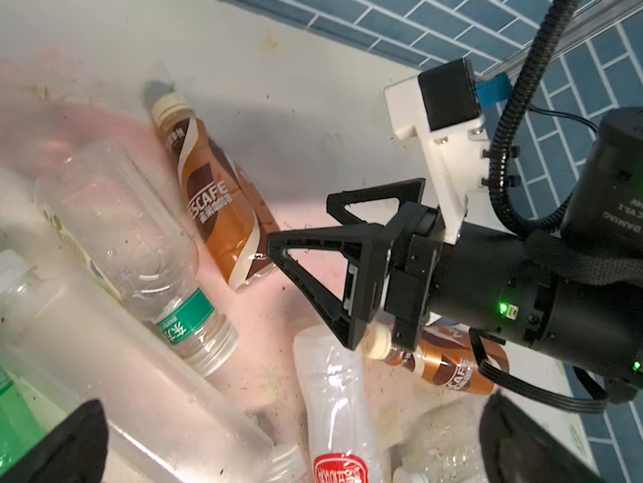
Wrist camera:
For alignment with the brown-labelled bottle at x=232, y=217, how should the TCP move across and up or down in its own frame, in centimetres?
4.3 cm to the left, then 6.1 cm down.
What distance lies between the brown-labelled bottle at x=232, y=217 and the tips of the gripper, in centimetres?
20.9 cm.
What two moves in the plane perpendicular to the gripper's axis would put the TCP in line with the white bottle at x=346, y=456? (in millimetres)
44 mm to the right, then 211 mm down.
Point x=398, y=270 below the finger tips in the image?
No.
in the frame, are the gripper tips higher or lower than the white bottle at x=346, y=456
Higher.
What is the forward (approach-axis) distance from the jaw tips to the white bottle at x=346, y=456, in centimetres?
11.6 cm.
